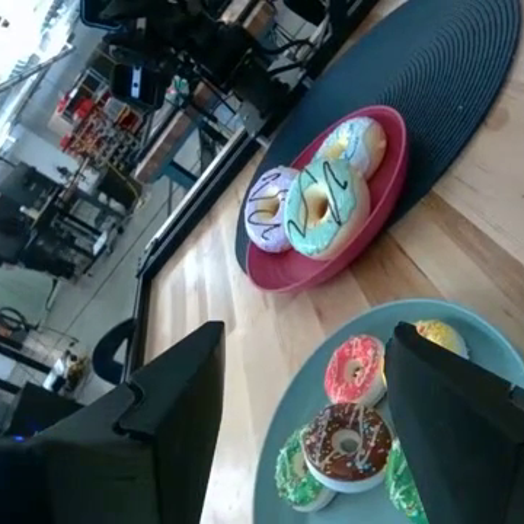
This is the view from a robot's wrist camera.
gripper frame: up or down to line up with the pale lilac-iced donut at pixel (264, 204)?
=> down
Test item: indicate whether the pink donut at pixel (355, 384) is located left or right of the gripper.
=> right
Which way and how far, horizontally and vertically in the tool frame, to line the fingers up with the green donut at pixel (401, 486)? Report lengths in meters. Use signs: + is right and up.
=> 0.051, -0.118
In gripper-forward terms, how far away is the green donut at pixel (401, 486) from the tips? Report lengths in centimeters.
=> 7.6
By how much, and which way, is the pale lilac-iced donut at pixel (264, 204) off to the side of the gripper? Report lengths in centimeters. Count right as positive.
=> -1.7
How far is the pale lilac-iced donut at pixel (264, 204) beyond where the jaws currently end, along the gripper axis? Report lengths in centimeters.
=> 37.3
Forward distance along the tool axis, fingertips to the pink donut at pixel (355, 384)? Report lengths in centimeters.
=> 14.5
